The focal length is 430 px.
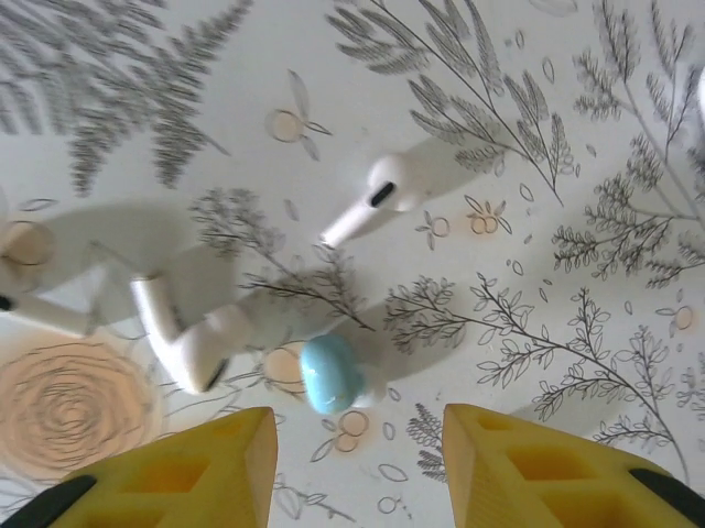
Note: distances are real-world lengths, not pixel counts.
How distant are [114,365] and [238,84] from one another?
0.077 m

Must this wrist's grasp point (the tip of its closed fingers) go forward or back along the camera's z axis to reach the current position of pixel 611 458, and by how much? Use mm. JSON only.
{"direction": "back", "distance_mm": 27}

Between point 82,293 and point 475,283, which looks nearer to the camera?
point 82,293

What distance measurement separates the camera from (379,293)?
12.5 cm

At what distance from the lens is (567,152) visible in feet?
0.442

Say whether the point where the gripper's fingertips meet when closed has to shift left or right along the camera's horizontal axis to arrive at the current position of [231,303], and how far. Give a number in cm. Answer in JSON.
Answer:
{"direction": "left", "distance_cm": 3.4}

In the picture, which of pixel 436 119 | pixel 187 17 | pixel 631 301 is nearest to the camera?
pixel 187 17

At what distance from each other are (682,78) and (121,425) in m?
0.202

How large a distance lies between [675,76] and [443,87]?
86 mm

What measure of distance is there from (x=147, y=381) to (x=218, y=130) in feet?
0.220

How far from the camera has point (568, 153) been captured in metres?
0.135

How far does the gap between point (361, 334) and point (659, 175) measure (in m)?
0.116

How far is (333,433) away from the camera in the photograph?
12.8 centimetres

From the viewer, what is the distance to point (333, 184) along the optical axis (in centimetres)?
11.6

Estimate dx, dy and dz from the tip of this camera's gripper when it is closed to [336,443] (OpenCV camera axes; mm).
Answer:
(-7, 18, 35)

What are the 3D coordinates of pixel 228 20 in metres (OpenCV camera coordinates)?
(-0.031, -0.059, 0.103)

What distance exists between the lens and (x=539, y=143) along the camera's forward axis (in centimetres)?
13.1

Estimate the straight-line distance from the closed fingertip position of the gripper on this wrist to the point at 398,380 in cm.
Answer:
4.0

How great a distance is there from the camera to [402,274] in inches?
4.95

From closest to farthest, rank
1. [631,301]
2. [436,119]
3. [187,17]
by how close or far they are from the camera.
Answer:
[187,17] → [436,119] → [631,301]

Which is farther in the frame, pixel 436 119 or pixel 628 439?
pixel 628 439

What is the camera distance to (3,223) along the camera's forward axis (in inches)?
3.82

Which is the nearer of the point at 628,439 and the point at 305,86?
the point at 305,86

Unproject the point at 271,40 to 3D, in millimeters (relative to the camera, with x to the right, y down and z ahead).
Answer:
(-21, -56, 106)

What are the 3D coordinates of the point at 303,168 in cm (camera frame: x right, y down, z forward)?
(-1.4, -2.5, 11.3)

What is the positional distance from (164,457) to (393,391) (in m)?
0.075

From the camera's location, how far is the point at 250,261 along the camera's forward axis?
11.3cm
